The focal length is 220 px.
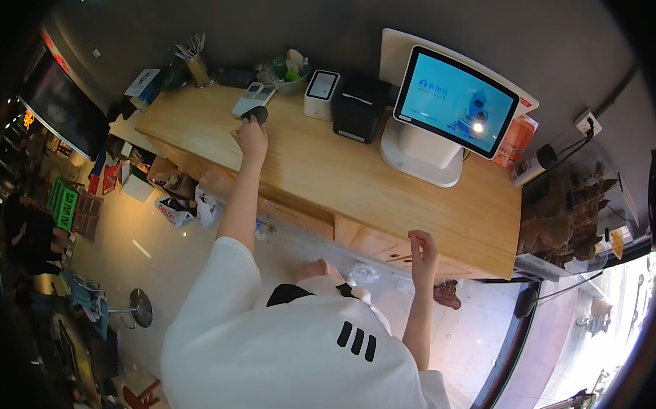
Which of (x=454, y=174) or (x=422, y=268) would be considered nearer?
(x=422, y=268)

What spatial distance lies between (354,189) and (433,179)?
0.23 m

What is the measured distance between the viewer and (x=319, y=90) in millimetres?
620

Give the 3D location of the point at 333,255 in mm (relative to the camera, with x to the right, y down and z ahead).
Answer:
(38, 339, 1453)

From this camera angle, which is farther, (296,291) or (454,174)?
(454,174)

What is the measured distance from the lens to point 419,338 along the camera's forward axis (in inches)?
14.58

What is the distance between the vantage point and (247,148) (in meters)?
0.48

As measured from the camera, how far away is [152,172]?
55.23 inches

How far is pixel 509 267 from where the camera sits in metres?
0.50

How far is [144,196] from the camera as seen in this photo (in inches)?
66.29

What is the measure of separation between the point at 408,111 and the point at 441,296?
1.48m

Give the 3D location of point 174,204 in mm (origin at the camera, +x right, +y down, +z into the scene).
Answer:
(-1268, 10, 1518)

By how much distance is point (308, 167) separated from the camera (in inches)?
23.81

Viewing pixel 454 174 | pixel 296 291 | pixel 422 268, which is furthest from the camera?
pixel 454 174

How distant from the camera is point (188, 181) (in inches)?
56.73

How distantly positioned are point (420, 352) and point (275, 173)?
0.59 meters

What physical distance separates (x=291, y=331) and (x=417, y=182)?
0.49 m

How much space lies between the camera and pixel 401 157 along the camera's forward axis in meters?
0.57

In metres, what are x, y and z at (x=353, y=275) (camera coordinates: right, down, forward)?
(0.170, 0.477, 1.419)

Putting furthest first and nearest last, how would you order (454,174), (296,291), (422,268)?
(454,174), (296,291), (422,268)

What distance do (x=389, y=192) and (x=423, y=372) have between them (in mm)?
462

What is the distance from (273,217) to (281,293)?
794 millimetres
